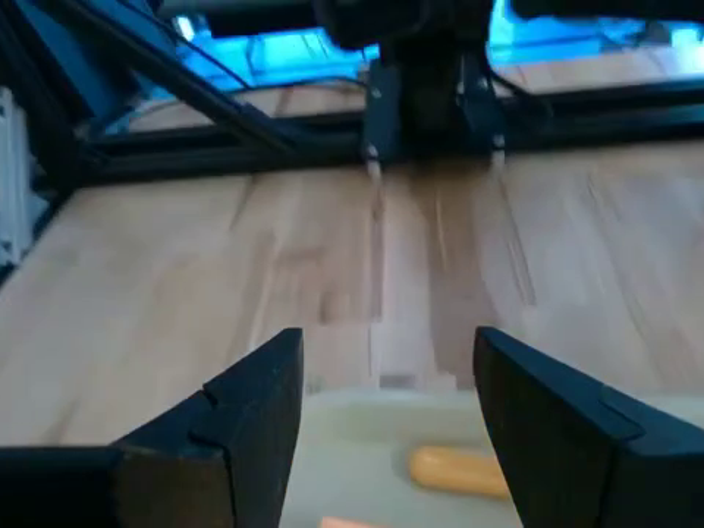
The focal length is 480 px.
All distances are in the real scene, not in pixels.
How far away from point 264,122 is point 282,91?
166 millimetres

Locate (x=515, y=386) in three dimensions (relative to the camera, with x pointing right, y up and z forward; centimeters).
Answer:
(2.9, -2.2, 8.4)

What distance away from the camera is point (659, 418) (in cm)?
6.5

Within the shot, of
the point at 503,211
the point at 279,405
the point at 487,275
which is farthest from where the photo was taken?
the point at 503,211

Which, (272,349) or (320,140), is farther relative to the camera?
(320,140)

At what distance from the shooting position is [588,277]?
314 mm

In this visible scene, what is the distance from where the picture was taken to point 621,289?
30.4 centimetres

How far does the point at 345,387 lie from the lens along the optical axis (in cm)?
27.9

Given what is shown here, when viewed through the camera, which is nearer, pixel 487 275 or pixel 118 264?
pixel 487 275

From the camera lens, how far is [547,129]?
41.9 centimetres

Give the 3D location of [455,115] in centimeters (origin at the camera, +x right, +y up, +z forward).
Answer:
(9.1, 13.0, 41.8)

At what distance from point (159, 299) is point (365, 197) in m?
0.185

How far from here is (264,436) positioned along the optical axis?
2.89 inches

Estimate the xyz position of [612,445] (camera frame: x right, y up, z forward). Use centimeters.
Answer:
(3.3, -2.3, 5.9)

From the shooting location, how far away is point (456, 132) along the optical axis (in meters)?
0.416

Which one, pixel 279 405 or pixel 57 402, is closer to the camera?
pixel 279 405

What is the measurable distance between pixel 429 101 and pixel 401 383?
24.1 centimetres

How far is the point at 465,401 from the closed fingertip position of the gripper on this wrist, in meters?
0.150

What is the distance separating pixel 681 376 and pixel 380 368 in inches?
6.45

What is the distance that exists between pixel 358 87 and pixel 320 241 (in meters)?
0.259

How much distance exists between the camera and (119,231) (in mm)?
421

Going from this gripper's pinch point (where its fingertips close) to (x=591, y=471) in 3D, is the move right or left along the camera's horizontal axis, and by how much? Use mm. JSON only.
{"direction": "right", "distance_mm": 22}

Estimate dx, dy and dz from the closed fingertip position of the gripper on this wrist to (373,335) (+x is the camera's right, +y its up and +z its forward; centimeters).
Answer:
(0.4, -2.7, 19.5)

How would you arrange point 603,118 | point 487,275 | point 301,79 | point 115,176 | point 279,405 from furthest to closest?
point 301,79 > point 115,176 > point 603,118 > point 487,275 > point 279,405

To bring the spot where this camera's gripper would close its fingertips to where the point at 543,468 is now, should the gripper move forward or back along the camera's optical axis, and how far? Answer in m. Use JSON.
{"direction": "back", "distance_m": 0.033}

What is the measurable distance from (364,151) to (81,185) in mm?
290

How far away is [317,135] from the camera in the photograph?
453 mm
